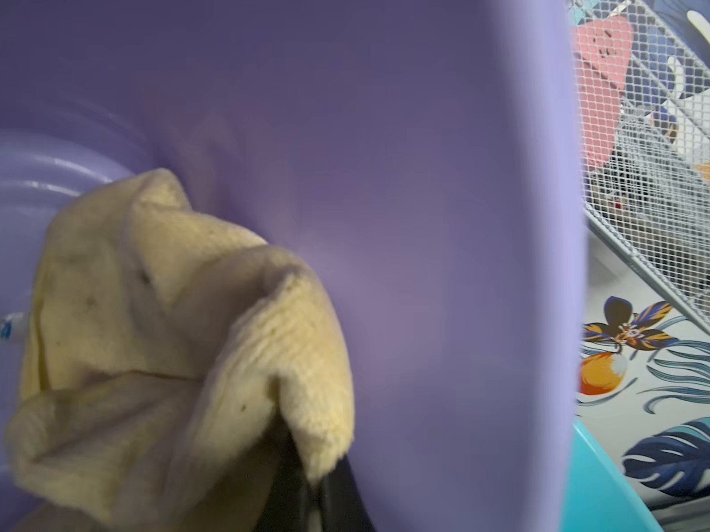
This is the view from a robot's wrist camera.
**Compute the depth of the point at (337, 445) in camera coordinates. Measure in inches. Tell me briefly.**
The point at (337, 445) sits about 2.8 inches away.

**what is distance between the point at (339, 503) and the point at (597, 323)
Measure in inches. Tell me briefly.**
Estimated: 22.3 inches.

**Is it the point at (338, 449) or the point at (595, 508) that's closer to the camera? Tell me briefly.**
Pretty sure it's the point at (338, 449).

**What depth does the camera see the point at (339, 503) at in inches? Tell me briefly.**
Approximately 2.4 inches.

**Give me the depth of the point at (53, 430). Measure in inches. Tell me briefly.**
3.1 inches.

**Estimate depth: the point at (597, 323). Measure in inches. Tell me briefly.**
19.6 inches, roughly.

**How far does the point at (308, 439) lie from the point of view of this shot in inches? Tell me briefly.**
Somewhere near 2.8 inches.

